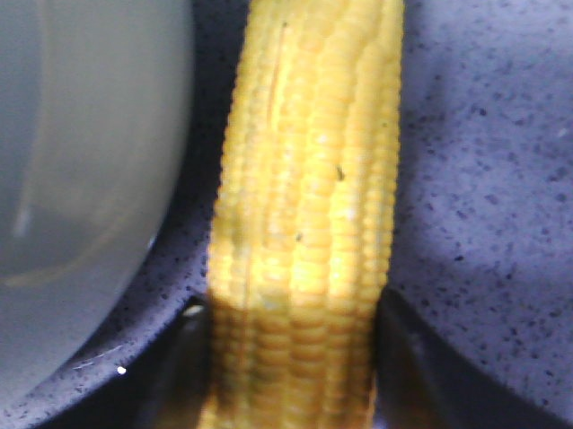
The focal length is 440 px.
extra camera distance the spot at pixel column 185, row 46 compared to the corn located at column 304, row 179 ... 2.6 cm
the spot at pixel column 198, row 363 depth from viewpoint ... 9.1 cm
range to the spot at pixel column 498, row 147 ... 13.9 cm
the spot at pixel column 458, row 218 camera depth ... 14.0 cm
